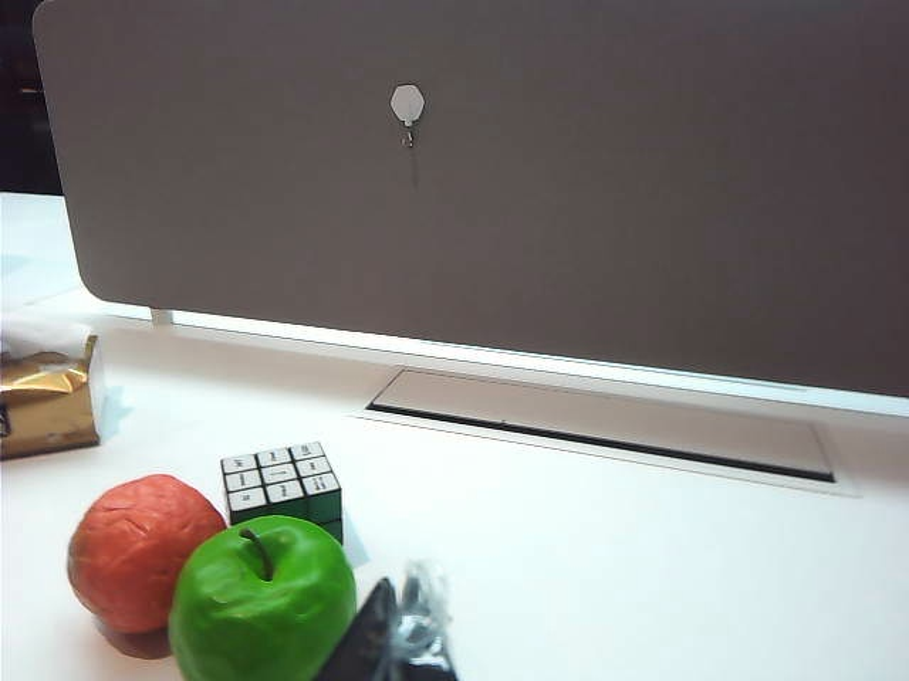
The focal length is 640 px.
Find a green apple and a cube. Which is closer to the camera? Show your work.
Green apple: pixel (263, 609), depth ≈ 25.4 cm
Cube: pixel (286, 481), depth ≈ 35.2 cm
Depths: 25.4 < 35.2
Closer to the camera: green apple
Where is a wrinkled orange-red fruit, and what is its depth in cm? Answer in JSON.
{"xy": [137, 535], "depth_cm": 29.9}
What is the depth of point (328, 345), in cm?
70.4
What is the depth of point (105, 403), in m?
0.564
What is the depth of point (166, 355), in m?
0.669
